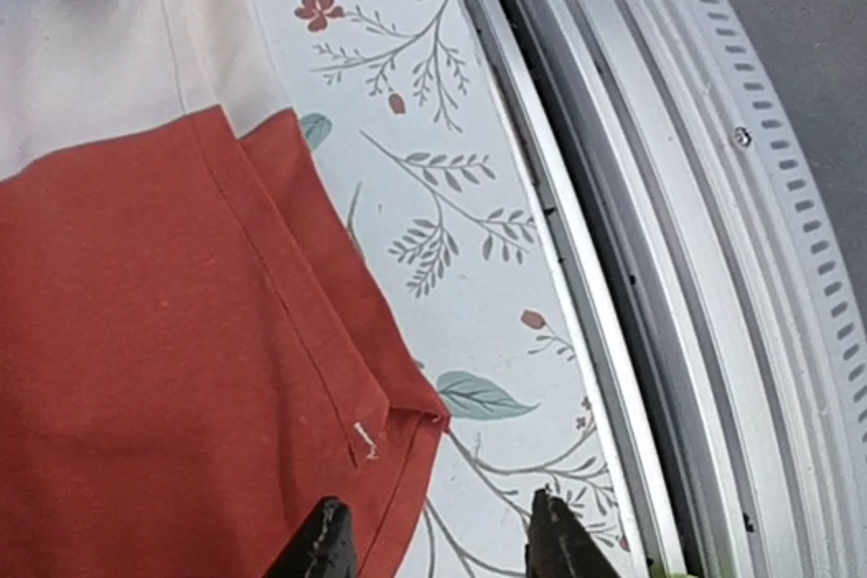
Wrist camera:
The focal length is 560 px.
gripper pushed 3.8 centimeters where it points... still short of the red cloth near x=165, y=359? Yes
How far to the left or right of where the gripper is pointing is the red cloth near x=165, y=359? 7.7 centimeters left
